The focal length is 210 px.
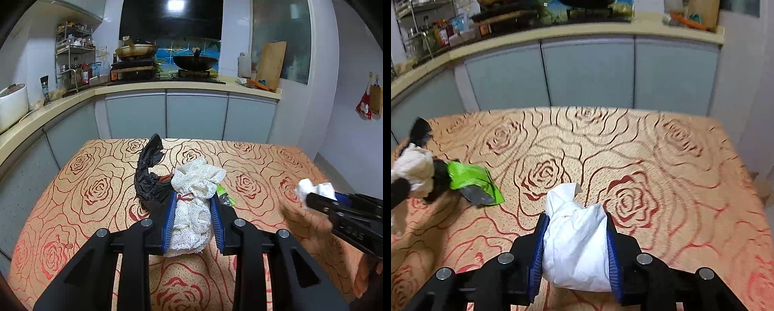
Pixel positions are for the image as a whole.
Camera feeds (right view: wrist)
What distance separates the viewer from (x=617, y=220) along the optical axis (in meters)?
0.181

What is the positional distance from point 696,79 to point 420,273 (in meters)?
1.007

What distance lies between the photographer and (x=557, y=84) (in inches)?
32.69

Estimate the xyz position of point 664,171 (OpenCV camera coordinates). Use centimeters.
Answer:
(9.3, 1.7, 22.2)

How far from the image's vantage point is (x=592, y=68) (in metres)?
0.777

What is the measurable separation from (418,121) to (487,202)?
13.4 cm

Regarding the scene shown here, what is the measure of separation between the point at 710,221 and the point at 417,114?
2.866 ft

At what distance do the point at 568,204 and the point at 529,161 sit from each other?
0.494ft

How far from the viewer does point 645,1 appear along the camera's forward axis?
3.197 ft

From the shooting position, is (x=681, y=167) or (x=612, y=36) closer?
(x=681, y=167)

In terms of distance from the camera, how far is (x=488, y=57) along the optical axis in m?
0.749

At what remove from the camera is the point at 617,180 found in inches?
8.54

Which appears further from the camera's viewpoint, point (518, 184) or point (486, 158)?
point (486, 158)

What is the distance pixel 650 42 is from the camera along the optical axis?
27.13 inches

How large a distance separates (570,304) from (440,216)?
0.572 feet

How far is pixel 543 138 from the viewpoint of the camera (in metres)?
0.289

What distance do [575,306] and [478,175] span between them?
0.157 meters

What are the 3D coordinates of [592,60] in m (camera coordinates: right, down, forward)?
(0.041, -0.371, 0.758)

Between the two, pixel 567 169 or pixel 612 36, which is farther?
pixel 612 36

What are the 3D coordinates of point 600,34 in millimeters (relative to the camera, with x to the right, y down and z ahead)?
(71, -460, 694)

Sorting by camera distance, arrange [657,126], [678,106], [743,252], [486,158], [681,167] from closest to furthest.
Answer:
[743,252] < [681,167] < [486,158] < [657,126] < [678,106]

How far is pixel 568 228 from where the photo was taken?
0.101 m

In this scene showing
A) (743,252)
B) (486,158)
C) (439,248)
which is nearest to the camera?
(743,252)
